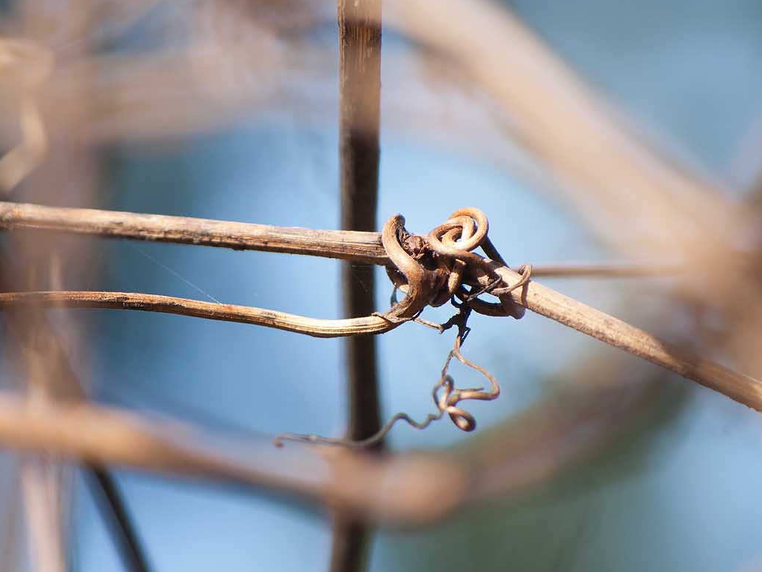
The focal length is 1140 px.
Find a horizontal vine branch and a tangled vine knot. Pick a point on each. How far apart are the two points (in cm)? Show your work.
Horizontal vine branch: at (296, 242), depth ≈ 12.8 cm
Tangled vine knot: at (433, 288), depth ≈ 13.0 cm
Difference across the image ≈ 1.7 cm
Depth difference = 13.0 - 12.8 = 0.2 cm
Distance = √(difference across the image² + depth difference²) = √(1.7² + 0.2²) = 1.7 cm
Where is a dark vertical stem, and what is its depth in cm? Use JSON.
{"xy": [356, 216], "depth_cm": 14.2}
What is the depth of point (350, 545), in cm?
19.5
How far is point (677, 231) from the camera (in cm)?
20.9
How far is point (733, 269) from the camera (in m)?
0.200
